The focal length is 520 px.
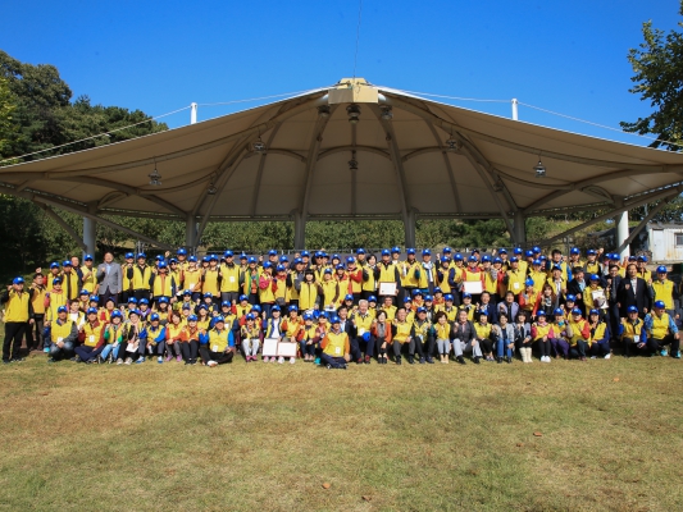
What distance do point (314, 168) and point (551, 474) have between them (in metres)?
15.3

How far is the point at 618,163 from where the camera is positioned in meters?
11.6

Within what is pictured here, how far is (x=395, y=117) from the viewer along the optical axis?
15231mm

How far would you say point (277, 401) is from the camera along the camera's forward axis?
255 inches

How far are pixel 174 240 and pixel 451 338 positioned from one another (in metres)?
26.5

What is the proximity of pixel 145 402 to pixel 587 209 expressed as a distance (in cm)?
1628

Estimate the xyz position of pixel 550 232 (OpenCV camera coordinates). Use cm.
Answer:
(1576, -180, 3867)

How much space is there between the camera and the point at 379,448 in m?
4.81

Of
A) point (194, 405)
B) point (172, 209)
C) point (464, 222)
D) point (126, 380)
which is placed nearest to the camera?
point (194, 405)

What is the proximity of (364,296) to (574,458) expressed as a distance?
6.74m

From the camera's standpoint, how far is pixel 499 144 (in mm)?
12831

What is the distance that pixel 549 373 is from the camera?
26.2 feet

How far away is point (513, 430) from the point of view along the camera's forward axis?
524cm

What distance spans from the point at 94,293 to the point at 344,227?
975 inches

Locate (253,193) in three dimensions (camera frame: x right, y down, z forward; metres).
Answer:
(-3.37, -2.38, 19.87)

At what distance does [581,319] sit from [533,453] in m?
5.54

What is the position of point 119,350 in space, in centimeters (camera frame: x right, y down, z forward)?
(-402, 171, 948)

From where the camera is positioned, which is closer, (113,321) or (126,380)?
(126,380)

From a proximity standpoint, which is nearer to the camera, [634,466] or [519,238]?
[634,466]

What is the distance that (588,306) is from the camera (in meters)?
9.94

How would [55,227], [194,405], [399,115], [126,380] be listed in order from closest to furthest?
1. [194,405]
2. [126,380]
3. [399,115]
4. [55,227]

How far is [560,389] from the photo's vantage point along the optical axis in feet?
22.5
